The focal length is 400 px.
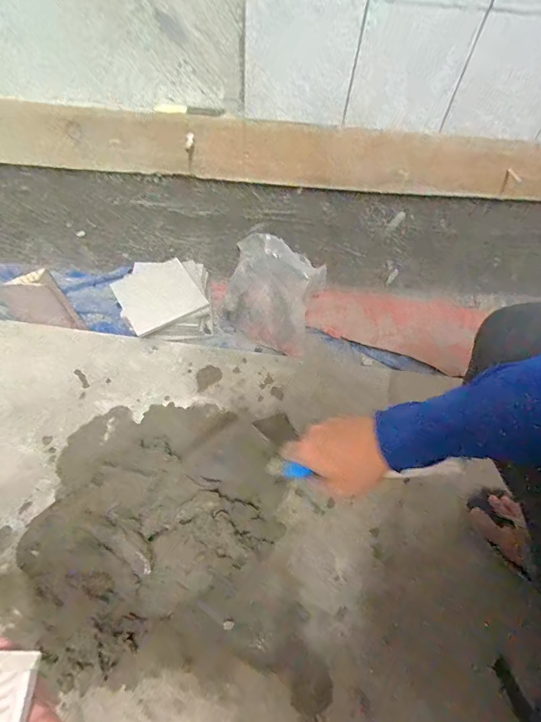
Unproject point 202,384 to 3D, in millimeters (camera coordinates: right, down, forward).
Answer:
(-129, 44, 763)

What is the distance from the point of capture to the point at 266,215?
0.771 meters

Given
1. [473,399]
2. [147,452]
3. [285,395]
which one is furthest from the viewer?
[285,395]

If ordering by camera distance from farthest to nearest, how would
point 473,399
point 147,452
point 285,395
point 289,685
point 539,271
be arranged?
1. point 539,271
2. point 285,395
3. point 147,452
4. point 289,685
5. point 473,399

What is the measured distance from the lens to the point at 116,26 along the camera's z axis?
20.93 inches

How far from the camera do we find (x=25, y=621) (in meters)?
0.548

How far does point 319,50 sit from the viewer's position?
0.534m

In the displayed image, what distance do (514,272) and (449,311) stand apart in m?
0.154

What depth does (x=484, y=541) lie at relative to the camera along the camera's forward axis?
0.612 metres

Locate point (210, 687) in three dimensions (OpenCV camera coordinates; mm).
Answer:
(-78, 426, 523)

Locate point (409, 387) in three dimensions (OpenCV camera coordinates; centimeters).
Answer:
(28.3, 5.4, 81.3)

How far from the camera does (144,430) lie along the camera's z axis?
68.8 centimetres

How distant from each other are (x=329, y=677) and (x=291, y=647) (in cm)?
5.9

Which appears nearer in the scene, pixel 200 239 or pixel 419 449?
pixel 419 449

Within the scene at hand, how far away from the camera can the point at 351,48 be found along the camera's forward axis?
52.6 centimetres

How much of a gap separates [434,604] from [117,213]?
0.862 m

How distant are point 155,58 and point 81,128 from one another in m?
0.162

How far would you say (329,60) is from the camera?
1.779ft

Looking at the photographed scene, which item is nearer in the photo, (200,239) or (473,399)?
(473,399)

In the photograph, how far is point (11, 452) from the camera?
66.6 centimetres

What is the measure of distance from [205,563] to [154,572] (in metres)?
0.068

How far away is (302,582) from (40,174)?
81.3 centimetres

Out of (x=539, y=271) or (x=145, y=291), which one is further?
(x=539, y=271)
